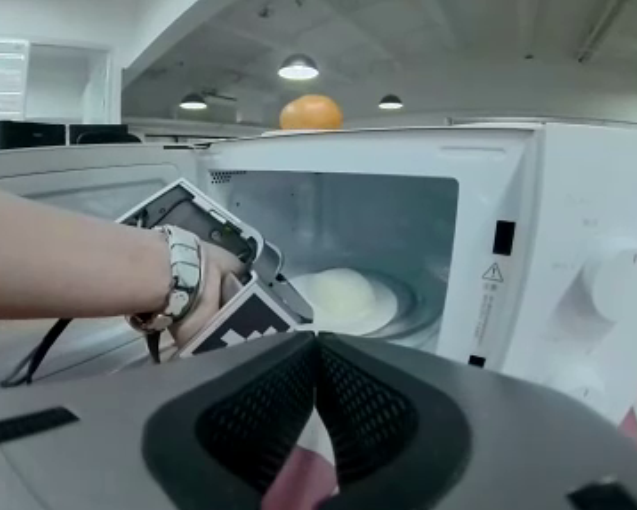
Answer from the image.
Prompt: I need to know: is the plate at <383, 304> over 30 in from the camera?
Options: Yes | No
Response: No

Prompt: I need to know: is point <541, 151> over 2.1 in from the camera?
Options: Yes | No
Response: Yes

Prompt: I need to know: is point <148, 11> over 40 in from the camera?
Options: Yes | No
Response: Yes

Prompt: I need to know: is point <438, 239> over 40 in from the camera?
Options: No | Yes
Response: No

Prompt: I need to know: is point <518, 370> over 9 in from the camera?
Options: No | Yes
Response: No

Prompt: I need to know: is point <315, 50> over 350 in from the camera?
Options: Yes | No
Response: No

